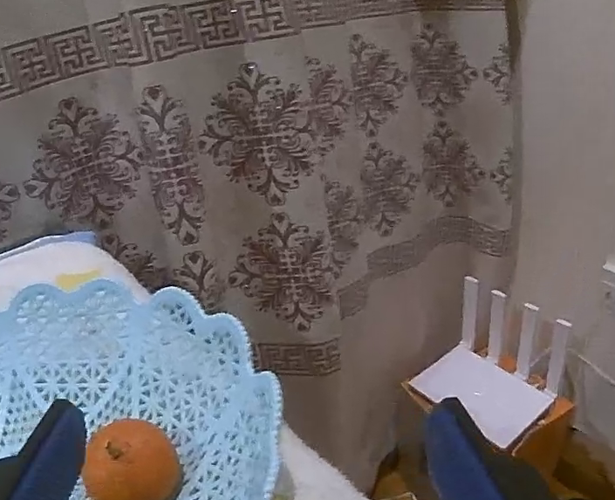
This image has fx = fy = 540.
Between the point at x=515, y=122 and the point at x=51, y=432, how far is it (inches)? Approx. 32.8 inches.
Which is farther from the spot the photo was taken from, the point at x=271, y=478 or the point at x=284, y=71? The point at x=284, y=71.
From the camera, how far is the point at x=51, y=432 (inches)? Approx. 3.6 inches.
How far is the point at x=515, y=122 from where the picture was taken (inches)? Approx. 31.2 inches.
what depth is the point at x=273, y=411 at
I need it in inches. Approx. 6.3 inches.
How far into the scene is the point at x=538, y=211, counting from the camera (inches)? Approx. 32.4 inches.
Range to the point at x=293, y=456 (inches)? Approx. 8.2 inches.
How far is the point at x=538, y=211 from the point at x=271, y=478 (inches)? Approx. 31.6 inches.
